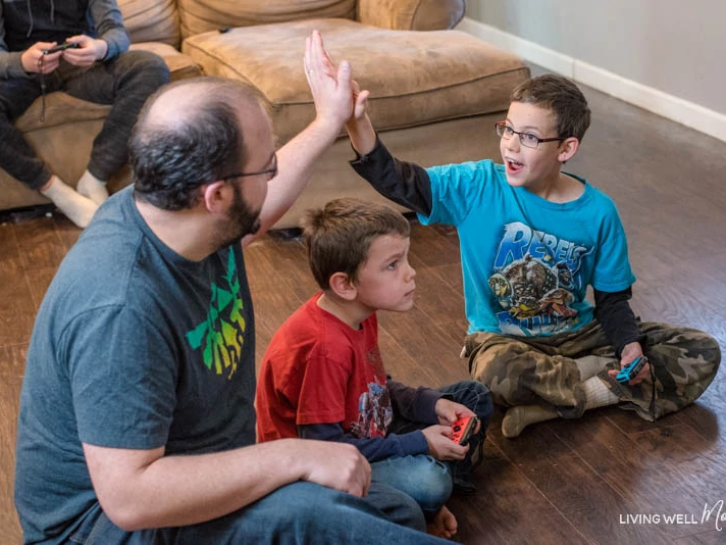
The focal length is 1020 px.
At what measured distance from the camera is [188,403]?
135 cm

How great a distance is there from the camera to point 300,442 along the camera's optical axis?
52.7 inches

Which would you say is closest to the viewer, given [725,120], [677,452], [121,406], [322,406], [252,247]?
[121,406]

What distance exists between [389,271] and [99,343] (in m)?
0.72

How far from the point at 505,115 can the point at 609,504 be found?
66.5 inches

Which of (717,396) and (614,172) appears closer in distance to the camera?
(717,396)

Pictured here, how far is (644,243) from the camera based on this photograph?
119 inches

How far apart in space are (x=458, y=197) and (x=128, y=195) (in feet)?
2.97

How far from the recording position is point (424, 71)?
316cm

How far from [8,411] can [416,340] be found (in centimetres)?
96

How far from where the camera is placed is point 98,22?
3.39 m

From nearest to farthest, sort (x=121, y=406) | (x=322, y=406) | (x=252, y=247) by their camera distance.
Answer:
(x=121, y=406)
(x=322, y=406)
(x=252, y=247)

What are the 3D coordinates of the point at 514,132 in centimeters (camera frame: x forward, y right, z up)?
(207, 31, 28)

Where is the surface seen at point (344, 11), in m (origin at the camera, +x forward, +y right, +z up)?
(3.98, -0.07, 1.01)

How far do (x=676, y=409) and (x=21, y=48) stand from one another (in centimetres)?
237

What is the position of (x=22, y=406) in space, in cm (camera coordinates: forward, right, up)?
(139, -46, -18)

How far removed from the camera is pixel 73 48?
3266mm

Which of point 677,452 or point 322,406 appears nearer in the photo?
point 322,406

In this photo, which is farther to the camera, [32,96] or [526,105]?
[32,96]

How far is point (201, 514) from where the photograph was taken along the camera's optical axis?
125cm

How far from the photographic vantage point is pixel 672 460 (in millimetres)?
2017

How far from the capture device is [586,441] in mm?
2096

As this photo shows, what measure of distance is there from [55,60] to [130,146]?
2.11m
